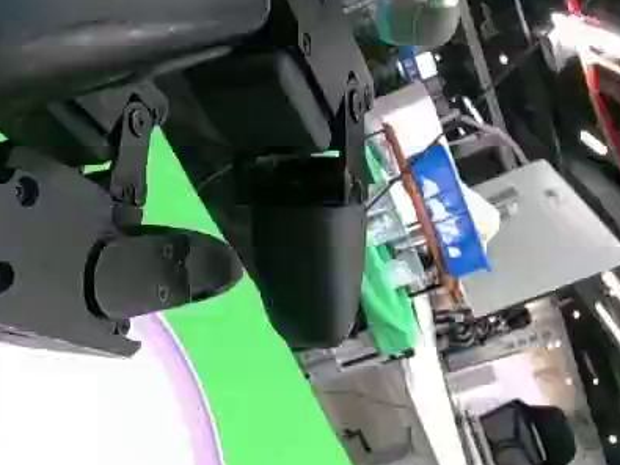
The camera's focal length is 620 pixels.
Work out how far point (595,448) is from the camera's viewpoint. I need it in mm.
5562 mm.

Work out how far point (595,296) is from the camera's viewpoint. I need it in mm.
5719 mm.

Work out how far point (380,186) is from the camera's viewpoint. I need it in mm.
1023 mm.

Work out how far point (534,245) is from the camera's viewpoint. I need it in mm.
1470 mm.

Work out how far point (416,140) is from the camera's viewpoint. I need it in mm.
2188 mm.

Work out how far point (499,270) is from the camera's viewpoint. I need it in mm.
1455 mm.

